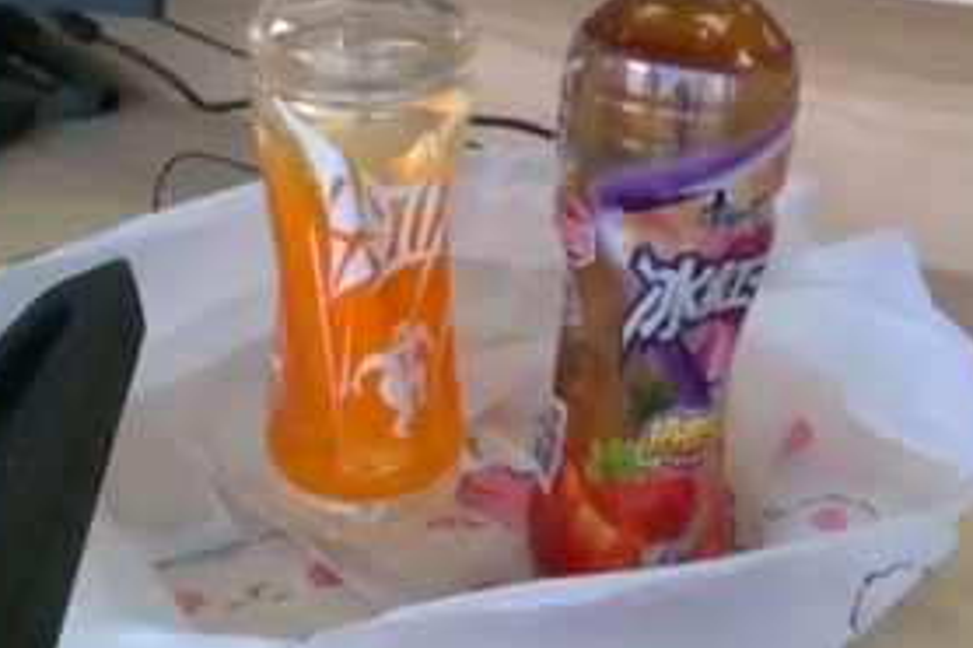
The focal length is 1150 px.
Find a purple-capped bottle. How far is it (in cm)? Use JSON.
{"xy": [670, 236], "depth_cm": 29.7}
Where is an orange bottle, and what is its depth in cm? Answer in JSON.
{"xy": [362, 201], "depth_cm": 33.5}
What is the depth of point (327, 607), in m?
0.36
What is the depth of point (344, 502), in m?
0.38
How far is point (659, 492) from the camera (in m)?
0.34
